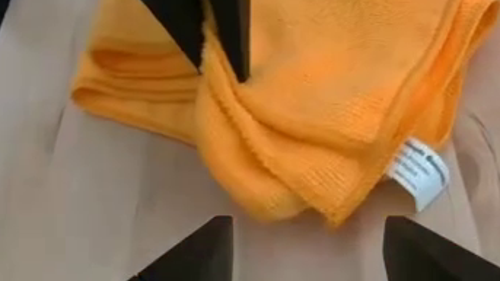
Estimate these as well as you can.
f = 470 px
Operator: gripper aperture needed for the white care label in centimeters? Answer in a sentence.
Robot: To fit around the white care label, the fingers should spread 2.4 centimeters.
